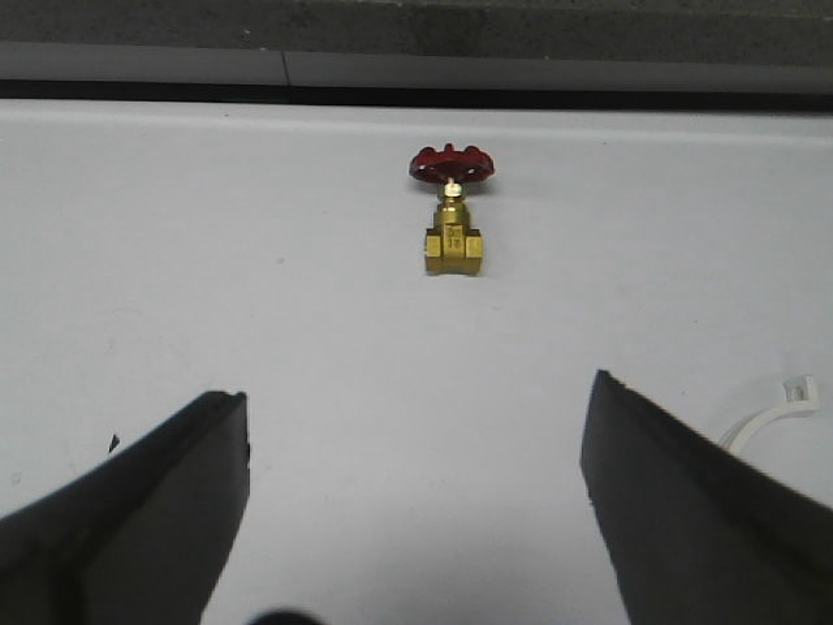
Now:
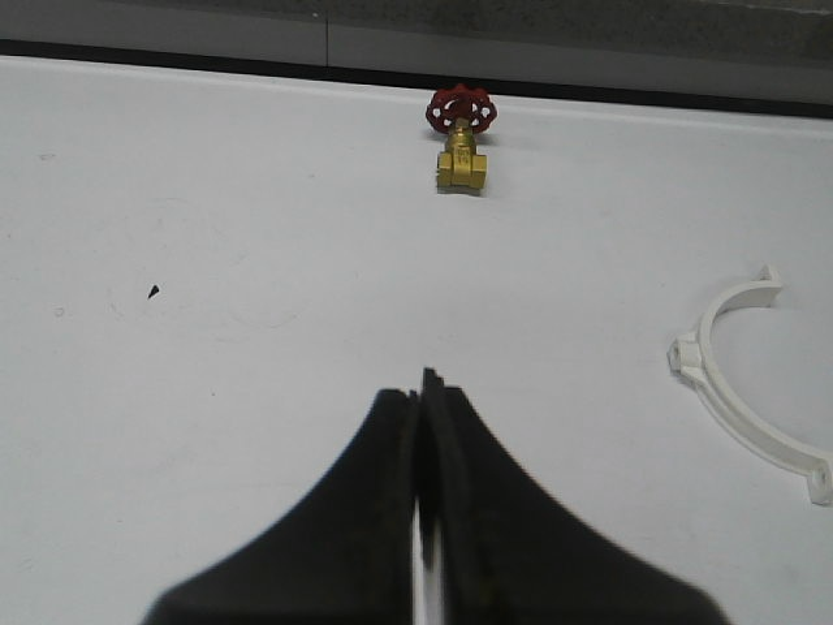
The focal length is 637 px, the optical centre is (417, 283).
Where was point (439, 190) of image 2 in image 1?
[428, 273]
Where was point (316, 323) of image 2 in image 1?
[293, 475]
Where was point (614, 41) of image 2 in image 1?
[645, 57]
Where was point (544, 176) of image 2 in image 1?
[552, 239]
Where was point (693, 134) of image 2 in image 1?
[736, 159]
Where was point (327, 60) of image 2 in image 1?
[288, 81]
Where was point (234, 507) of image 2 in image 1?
out of view
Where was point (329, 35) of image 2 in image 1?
[287, 61]
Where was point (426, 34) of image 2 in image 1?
[407, 55]
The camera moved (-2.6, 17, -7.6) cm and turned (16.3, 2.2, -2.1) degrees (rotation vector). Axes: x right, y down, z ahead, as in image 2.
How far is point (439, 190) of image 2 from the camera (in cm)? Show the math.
Same point in image 1: (428, 273)
Lens distortion: small
With the camera's turn undone = (428, 273) rotated by (-16.3, -2.2, 2.1) degrees = (400, 458)
Disparity in y = 458 - 190 = 268 px
Pixels from centre = 458 - 283 = 175 px
Depth = (focal length * move down - pixels from centre * move ahead) / disparity = (637 * 17 - 175 * (-7.6)) / 268 = (10829 - (-1330)) / 268 = 12159 / 268 = 45.4 cm
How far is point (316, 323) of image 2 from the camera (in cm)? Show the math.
Same point in image 1: (293, 475)
Lens distortion: small
With the camera's turn undone = (293, 475) rotated by (-16.3, -2.2, 2.1) degrees = (236, 695)
Disparity in y = 695 - 323 = 372 px
Pixels from centre = 695 - 283 = 412 px
Depth = (focal length * move down - pixels from centre * move ahead) / disparity = (637 * 17 - 412 * (-7.6)) / 372 = (10829 - (-3131.2)) / 372 = 13960.2 / 372 = 37.5 cm
